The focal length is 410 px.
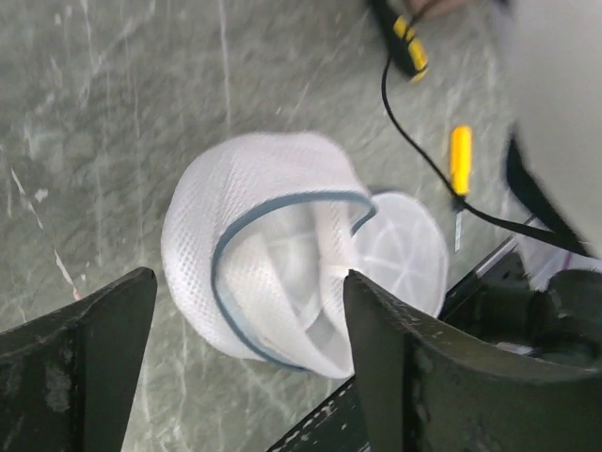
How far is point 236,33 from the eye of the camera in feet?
1.122

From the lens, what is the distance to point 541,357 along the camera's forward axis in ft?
1.299

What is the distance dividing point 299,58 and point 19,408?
0.368 metres

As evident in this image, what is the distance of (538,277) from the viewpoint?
1.893 ft

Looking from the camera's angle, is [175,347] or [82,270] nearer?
[82,270]

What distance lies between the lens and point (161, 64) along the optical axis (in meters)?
0.302

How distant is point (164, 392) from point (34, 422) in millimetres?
241

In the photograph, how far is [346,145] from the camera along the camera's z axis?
402mm

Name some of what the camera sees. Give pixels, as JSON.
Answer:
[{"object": "bag", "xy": [272, 254]}]

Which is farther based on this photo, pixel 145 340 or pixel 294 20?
pixel 294 20

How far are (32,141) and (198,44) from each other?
5.82 inches

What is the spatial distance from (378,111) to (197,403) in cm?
32.6

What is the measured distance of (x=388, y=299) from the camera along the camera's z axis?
11.3cm

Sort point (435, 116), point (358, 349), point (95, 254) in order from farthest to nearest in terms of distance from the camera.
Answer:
point (435, 116) > point (95, 254) > point (358, 349)

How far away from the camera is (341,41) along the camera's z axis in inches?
16.11

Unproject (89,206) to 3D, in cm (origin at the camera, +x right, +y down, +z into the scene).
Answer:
(-14.5, -1.3, 26.7)

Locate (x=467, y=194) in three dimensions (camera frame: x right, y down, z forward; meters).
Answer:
(0.199, -0.038, 0.506)

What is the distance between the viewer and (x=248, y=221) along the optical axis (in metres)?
0.213
